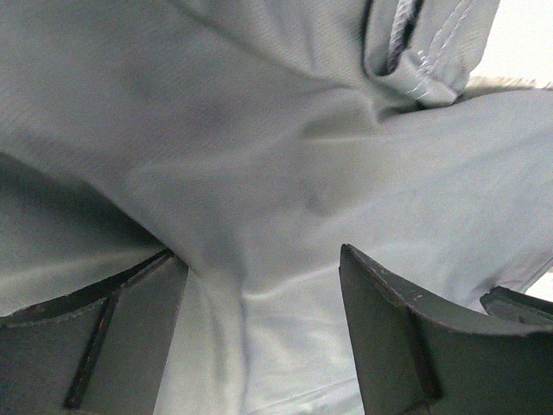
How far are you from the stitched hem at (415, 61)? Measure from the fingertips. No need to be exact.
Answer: 10 cm
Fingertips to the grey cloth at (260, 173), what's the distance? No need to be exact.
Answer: 3 cm
